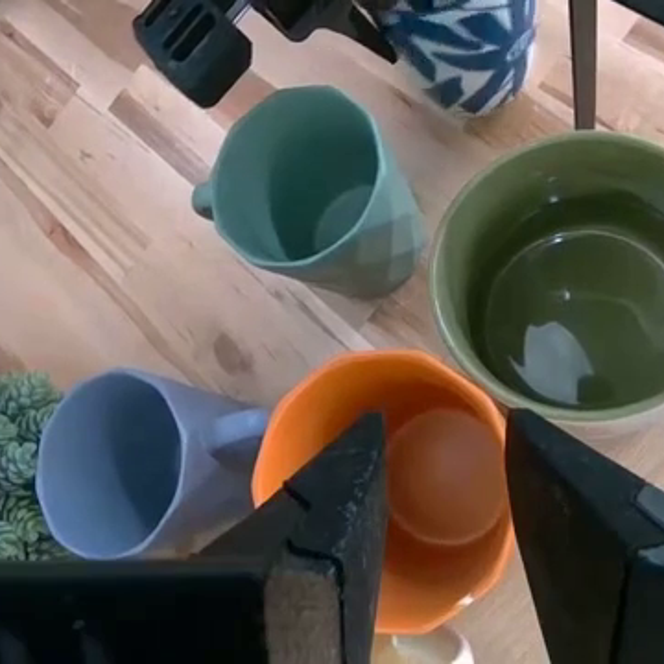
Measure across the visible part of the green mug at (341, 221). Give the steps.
Actual size ≈ 11.7 cm
Endpoints: (239, 119), (401, 281)
Size in the image = √((401 − 239)² + (281 − 119)²) = 229 px
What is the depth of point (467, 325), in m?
0.24
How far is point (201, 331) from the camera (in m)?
0.39
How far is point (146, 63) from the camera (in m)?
0.45
